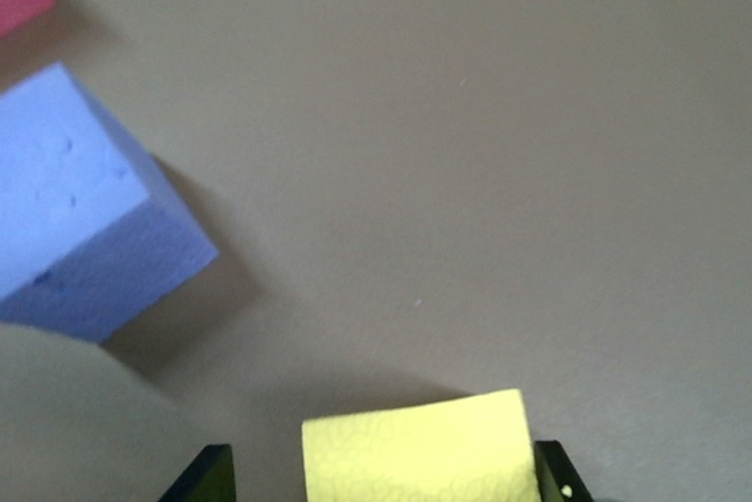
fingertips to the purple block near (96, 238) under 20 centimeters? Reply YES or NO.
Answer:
YES.
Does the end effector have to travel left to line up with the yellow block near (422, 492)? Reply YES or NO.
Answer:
NO.
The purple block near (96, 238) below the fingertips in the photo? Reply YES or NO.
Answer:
NO.
